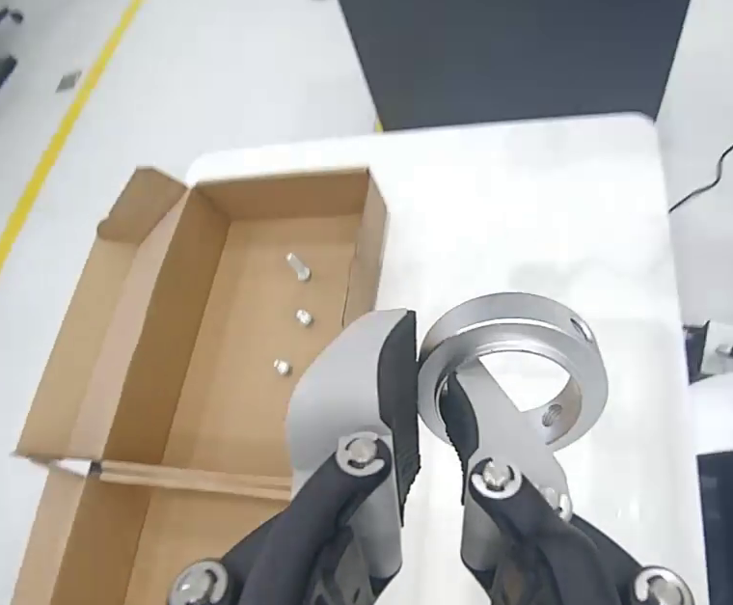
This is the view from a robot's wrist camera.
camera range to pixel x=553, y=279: 44.4 cm
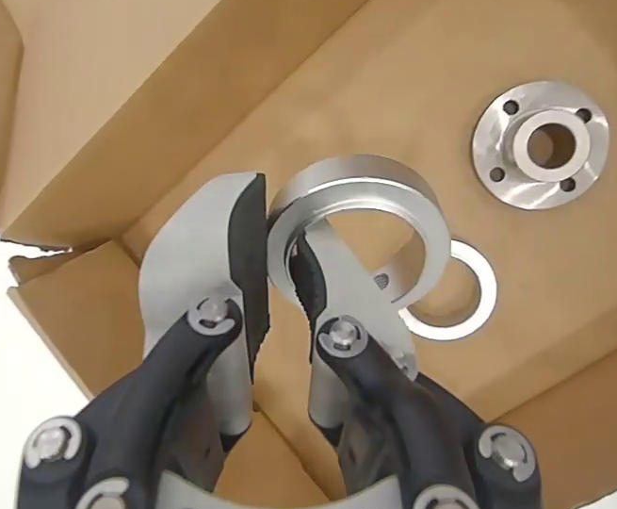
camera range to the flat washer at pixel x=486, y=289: 21.5 cm
